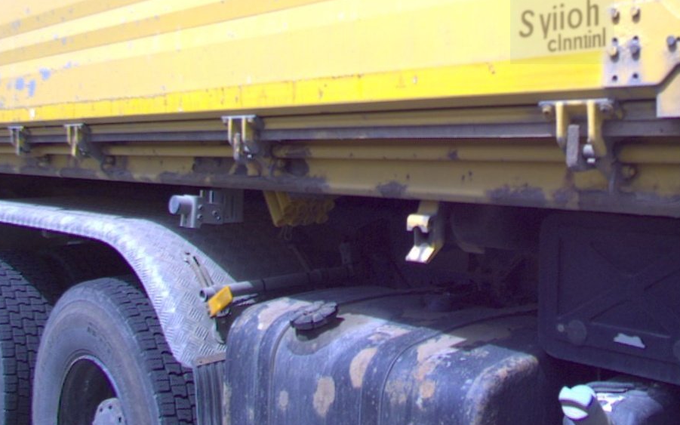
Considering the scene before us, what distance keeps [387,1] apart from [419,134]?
1.67 feet

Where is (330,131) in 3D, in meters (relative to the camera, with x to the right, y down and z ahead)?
(-0.02, -0.16, 1.57)

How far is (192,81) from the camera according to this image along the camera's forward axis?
2.04 metres

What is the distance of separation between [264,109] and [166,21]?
333 millimetres

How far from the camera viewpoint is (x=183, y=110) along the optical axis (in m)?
2.52

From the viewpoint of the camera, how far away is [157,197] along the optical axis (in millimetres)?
3144

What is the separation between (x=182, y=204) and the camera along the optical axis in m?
2.93

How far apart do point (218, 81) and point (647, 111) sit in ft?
4.21

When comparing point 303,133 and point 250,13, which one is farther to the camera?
point 250,13

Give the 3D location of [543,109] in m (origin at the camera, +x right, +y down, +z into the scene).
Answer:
(0.40, -0.20, 1.46)

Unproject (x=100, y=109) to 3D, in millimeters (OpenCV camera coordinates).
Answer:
(-813, -350, 2740)

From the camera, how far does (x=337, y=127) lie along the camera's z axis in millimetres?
1552

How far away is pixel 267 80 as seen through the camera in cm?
196

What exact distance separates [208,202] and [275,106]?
1.03 m

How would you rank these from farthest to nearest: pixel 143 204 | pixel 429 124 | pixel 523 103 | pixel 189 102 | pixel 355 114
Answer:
pixel 143 204 → pixel 189 102 → pixel 355 114 → pixel 429 124 → pixel 523 103

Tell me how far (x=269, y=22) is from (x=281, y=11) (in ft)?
0.16

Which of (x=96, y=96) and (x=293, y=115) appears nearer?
(x=293, y=115)

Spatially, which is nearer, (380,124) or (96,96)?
(380,124)

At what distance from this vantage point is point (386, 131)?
1530mm

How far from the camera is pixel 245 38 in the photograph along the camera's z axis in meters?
2.02

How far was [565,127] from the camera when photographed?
49.0 inches

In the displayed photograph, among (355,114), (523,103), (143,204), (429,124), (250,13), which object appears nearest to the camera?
(523,103)

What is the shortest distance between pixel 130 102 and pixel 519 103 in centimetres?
145
